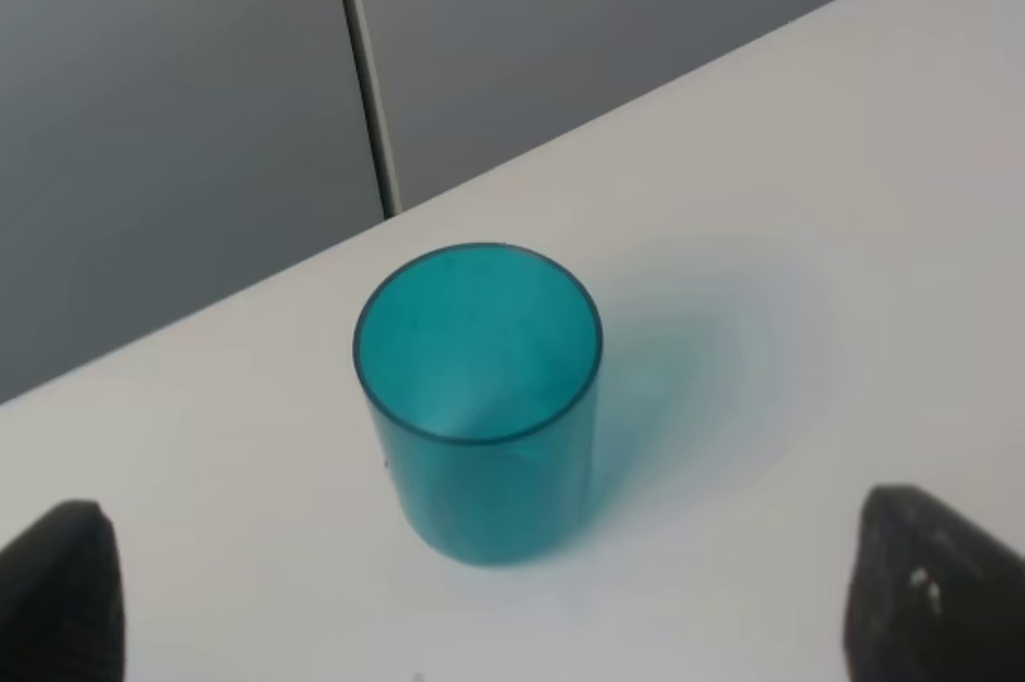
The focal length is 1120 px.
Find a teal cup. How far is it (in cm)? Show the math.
Pixel: (479, 336)
Endpoints: (446, 249), (546, 550)
Size in the image = √((546 − 446)² + (550 − 249)²) = 317 px
Real size ≈ 10.0 cm
Depth = focal length × real size ÷ size in the image = 1120 × 10.0 ÷ 317 = 35.3 cm
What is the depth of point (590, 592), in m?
0.351
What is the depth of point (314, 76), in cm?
60.1
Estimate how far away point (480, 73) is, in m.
0.648
